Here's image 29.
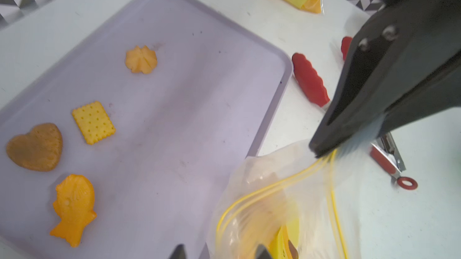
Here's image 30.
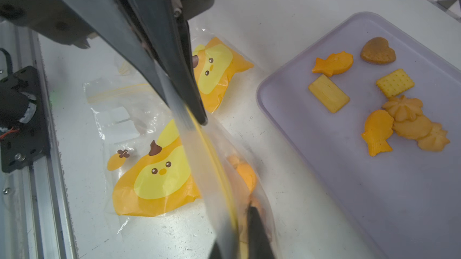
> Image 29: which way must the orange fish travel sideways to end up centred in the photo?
right
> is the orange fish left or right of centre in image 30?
right
